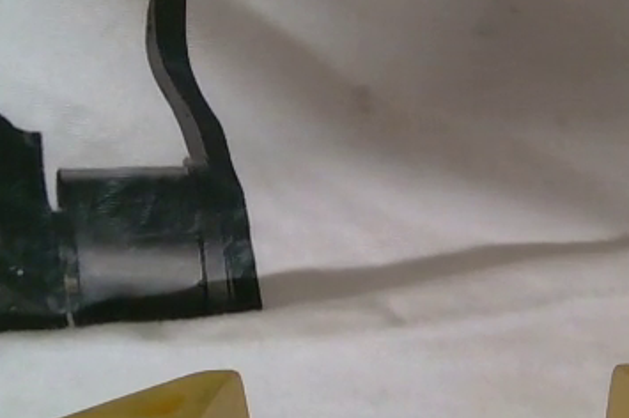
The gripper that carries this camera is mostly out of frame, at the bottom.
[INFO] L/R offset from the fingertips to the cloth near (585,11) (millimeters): 30 right
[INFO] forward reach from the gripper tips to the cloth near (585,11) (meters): 0.05
